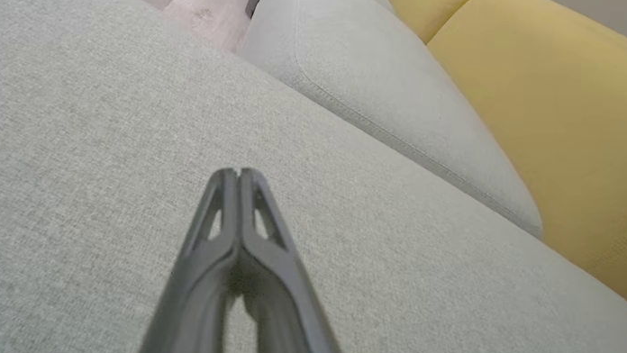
The distance from the camera to pixel <221, 31> minus the distance to pixel <376, 337> comes out to 1230 millimetres.
The nearer to the camera, of pixel <381, 221> and pixel <597, 273>, is pixel <381, 221>.
In this photo, of pixel <449, 228> and pixel <373, 22>, the more distant one is pixel <373, 22>.
Pixel <81, 178> has a depth from the camera of 192 millimetres.
As the crow flies, pixel <449, 228> to pixel <381, 221> is 94 millimetres.
Between pixel <373, 22> and pixel <81, 178>, the distance is 984 millimetres.
